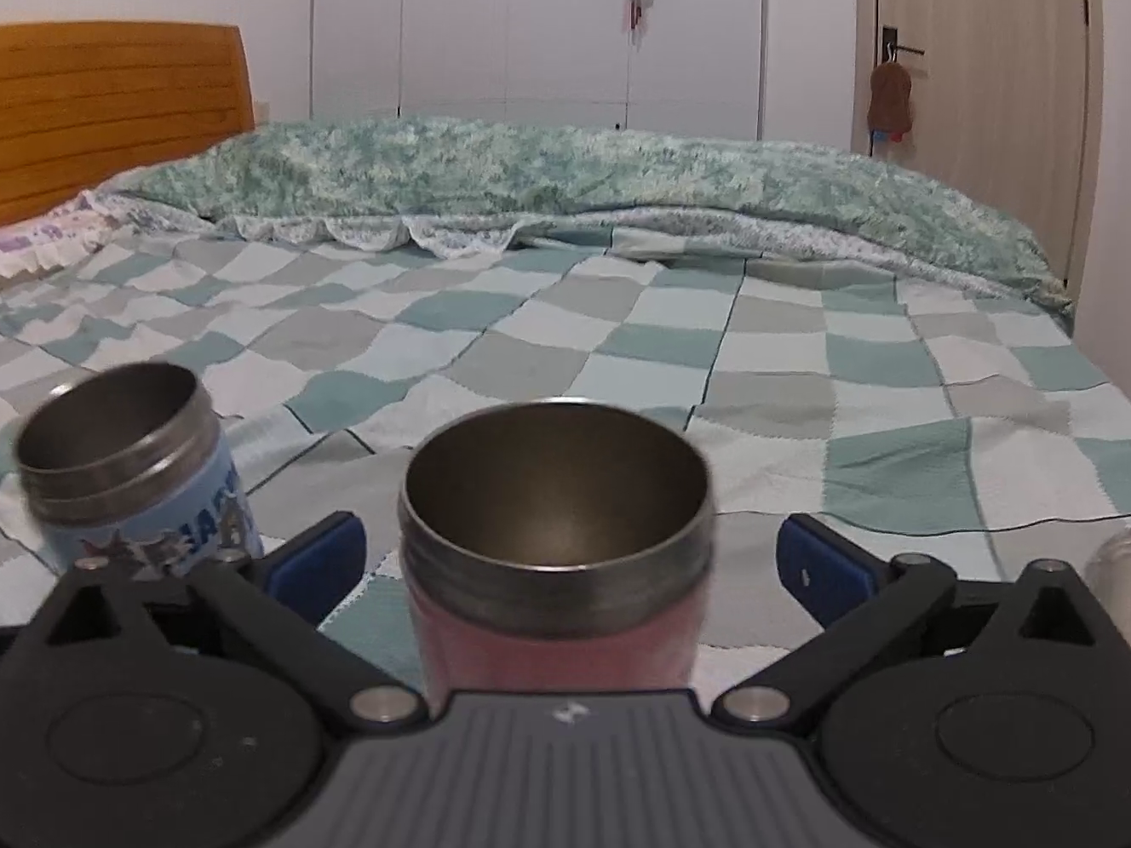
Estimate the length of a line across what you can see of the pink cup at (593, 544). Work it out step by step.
Actual size ~ 6.9 cm
Edge pixels: (402, 561), (712, 535)
Size in the image = sqrt((712 - 402)**2 + (561 - 535)**2) = 311 px
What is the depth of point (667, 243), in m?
0.785
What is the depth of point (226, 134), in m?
1.682
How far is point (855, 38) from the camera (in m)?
1.619
